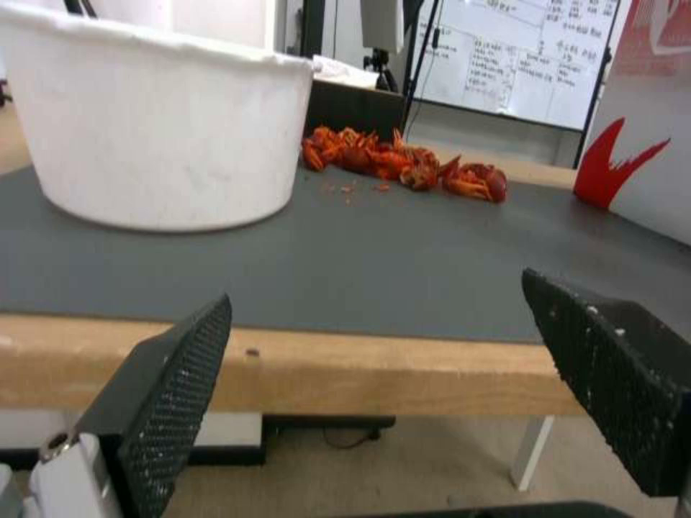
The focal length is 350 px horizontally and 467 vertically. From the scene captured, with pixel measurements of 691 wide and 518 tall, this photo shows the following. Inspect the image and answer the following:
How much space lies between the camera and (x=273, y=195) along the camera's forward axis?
0.872ft

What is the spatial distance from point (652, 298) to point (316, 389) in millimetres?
271

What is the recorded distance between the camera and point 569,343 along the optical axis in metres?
0.094

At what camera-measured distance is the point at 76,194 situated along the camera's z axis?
20.9cm

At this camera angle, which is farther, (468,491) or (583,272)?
(468,491)

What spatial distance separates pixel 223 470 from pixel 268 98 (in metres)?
0.990

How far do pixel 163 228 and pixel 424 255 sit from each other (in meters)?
0.180

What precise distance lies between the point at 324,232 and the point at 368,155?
0.195 meters

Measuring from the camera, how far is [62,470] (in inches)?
2.35

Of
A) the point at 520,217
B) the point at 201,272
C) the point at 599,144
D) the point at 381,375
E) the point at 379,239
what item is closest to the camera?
the point at 381,375

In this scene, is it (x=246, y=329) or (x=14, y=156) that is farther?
(x=14, y=156)

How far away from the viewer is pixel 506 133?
2891 mm

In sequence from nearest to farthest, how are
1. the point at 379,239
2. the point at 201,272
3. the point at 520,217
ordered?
the point at 201,272, the point at 379,239, the point at 520,217

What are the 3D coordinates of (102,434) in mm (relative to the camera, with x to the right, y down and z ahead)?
(-46, 25, 65)

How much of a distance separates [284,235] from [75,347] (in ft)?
0.455

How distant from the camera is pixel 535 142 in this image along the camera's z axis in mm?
2955

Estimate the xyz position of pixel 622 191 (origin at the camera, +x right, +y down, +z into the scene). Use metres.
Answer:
(0.382, -0.072, 0.477)

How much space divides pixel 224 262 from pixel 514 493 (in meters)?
1.205

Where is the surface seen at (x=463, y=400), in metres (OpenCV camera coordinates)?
(0.056, 0.050, 0.167)

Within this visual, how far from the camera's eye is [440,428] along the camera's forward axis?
125.4 centimetres

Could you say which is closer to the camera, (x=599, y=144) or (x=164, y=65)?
(x=164, y=65)

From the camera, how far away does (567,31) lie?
2460 mm

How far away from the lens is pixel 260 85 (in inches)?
8.44
